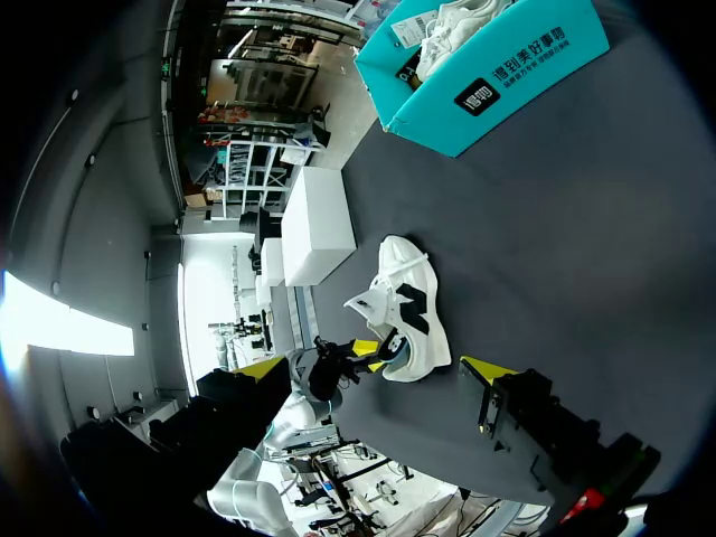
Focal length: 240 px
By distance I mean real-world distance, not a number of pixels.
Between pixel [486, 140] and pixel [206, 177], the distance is 4.19m.
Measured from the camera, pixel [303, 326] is 1.32m away.
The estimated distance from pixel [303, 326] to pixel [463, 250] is 1.16m.
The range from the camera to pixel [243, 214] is 4.18m.
